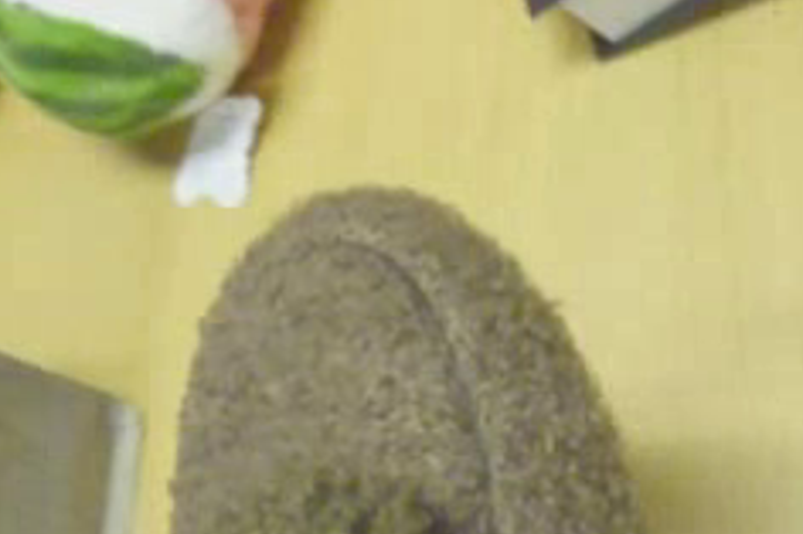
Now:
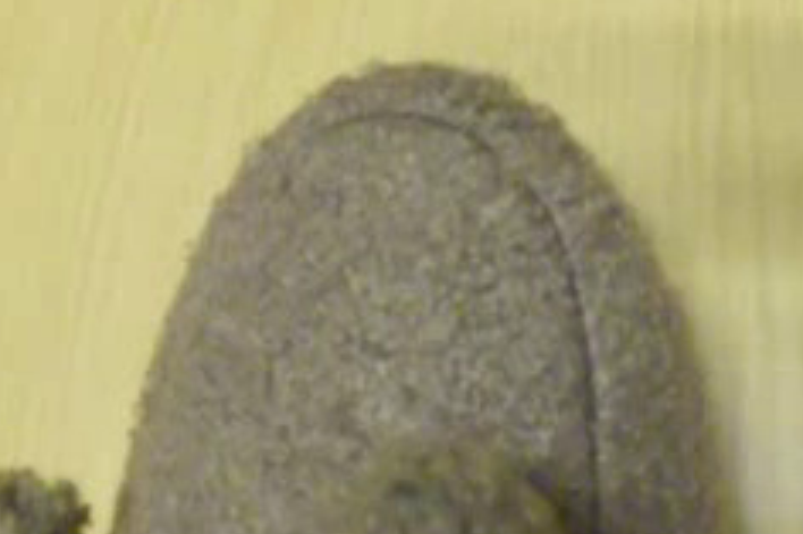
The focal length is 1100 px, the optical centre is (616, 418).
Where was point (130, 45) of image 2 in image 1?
out of view
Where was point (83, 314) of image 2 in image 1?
out of view
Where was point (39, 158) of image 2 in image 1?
out of view
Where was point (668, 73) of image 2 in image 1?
out of view
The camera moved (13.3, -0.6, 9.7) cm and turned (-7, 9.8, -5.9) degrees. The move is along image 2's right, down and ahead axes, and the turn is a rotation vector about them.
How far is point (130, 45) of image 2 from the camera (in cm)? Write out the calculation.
Same point in image 1: out of view, so can't triangulate
Depth by eye ≈ 20.9 cm
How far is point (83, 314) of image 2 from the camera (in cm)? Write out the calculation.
Same point in image 1: out of view, so can't triangulate
Depth by eye ≈ 19.2 cm
